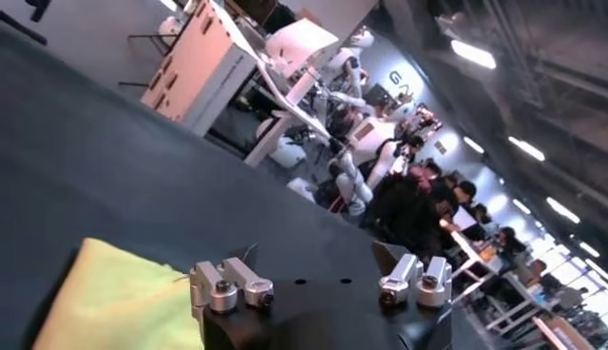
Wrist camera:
Question: Determine whether the spot at pixel (16, 173) or the spot at pixel (429, 32) is closer to the camera. Reply in plain English.
Answer: Of the spot at pixel (16, 173) and the spot at pixel (429, 32), the one in front from the camera's view is the spot at pixel (16, 173).

Question: How far does the spot at pixel (541, 188) lie from the point of view of this shot? Reply in plain English.
Answer: The camera sees the spot at pixel (541, 188) at a depth of 5.46 m.

Question: Where along the depth axis is the spot at pixel (221, 57), counting from the camera? Reply in plain English.
Answer: The distance from the camera to the spot at pixel (221, 57) is 1.11 m.

Question: For the log: distance between the spot at pixel (551, 196) and the spot at pixel (439, 62)? Reply in plain English.
Answer: The 3D distance between the spot at pixel (551, 196) and the spot at pixel (439, 62) comes to 3.51 m.

Question: Please identify which of the spot at pixel (439, 62) and the spot at pixel (299, 32) is nearest the camera. Reply in plain English.
Answer: Looking at the spot at pixel (439, 62) and the spot at pixel (299, 32), the camera sits closer to the spot at pixel (299, 32).

Question: Find the distance between the spot at pixel (16, 173) and the spot at pixel (221, 57). Reply in plain English.
Answer: The distance from the spot at pixel (16, 173) to the spot at pixel (221, 57) is 0.92 m.

Question: So how far is the spot at pixel (299, 32) from the spot at pixel (429, 32)? Reply in plain English.
Answer: In the real scene, the spot at pixel (299, 32) and the spot at pixel (429, 32) are separated by 5.43 m, point to point.

